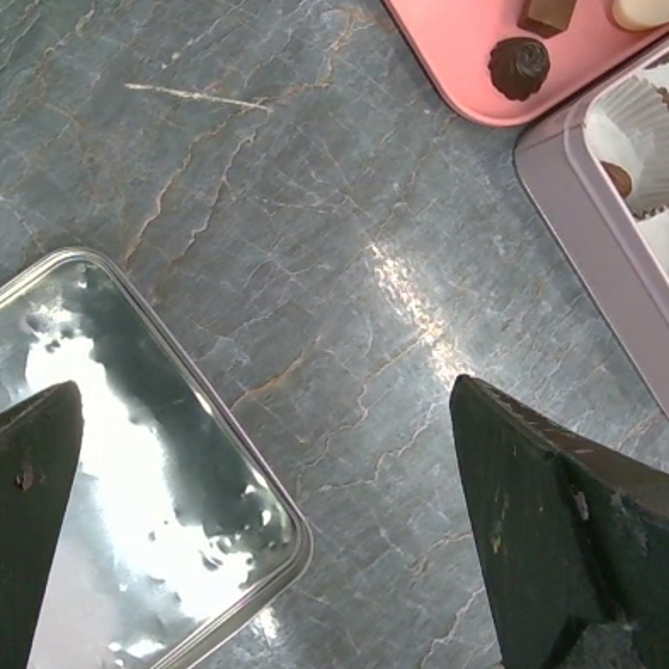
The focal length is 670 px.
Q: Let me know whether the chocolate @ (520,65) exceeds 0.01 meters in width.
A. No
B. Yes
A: B
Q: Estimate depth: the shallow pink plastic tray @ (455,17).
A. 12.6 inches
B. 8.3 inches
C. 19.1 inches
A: A
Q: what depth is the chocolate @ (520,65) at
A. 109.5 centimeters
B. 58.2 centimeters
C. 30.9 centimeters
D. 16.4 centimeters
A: C
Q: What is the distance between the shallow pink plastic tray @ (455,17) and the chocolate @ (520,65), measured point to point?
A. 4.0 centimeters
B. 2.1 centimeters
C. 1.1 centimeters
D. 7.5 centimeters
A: A
